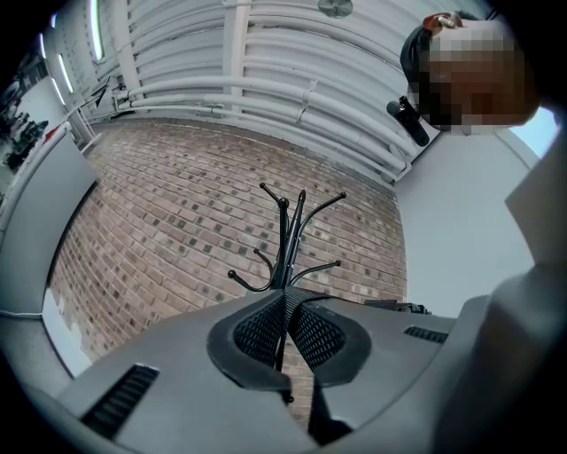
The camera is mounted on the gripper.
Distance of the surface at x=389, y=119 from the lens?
Approximately 870 mm
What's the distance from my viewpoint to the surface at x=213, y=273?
Approximately 550 mm
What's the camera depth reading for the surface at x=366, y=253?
Approximately 754 mm
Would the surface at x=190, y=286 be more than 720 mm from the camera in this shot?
No
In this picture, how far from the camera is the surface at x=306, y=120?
Approximately 857 mm
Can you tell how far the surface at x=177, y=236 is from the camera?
Approximately 579 mm
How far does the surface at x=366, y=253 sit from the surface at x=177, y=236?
Approximately 1083 mm
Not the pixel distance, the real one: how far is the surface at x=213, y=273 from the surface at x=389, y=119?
Approximately 1849 mm
